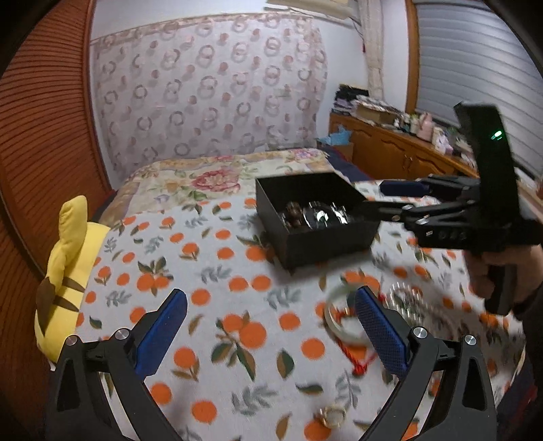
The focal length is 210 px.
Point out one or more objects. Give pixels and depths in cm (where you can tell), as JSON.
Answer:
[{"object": "yellow plush toy", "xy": [66, 271]}, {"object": "flowered bedspread", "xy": [217, 176], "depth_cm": 109.8}, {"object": "black open box", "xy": [317, 217], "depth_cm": 27.7}, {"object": "small gold ring", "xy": [331, 416]}]

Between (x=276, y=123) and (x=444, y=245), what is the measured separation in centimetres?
213.6

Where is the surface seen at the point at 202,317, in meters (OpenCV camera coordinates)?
(-0.066, 0.083, 0.181)

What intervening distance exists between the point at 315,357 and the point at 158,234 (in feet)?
0.845

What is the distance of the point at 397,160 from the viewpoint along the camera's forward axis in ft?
4.450

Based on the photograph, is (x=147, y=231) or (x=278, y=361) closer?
(x=278, y=361)

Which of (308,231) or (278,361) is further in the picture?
(308,231)

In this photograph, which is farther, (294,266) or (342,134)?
(342,134)

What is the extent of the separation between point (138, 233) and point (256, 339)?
239 mm

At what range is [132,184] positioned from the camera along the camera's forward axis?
945 millimetres

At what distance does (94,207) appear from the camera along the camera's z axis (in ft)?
2.491

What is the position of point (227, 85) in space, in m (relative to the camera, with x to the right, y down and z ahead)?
(-0.403, -1.352, 1.574)

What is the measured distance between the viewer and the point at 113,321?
0.528 ft

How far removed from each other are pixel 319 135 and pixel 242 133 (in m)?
0.891

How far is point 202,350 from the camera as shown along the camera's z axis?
0.506ft

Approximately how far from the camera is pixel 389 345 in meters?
0.067

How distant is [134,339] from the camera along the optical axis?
6.3cm

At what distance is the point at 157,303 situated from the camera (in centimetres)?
18.7
